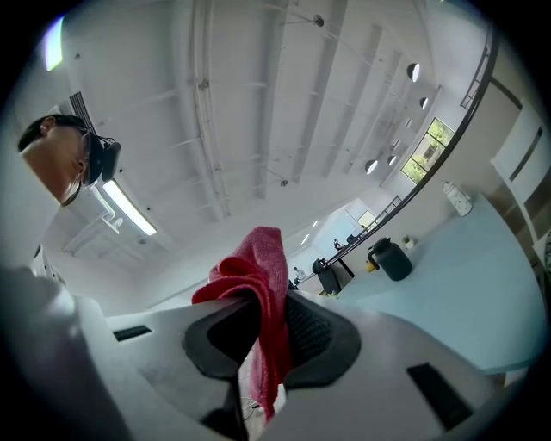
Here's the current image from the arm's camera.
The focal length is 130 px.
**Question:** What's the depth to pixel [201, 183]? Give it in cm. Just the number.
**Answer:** 226

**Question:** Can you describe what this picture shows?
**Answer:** A gripper holds a red cloth in a large white-ceilinged room, with a person wearing a headset on the left and a pale table with a dark jug on the right.

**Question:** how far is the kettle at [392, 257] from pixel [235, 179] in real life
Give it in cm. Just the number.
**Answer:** 302

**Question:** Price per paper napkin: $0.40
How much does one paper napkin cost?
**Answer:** $0.40

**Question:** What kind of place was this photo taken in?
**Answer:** A large indoor room with a high white ceiling

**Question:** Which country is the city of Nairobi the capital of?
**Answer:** Nairobi is the capital of Kenya.

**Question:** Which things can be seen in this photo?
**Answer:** Red cloth, gripper, dark kettle, table, white bottle, chair, person, ceiling lights

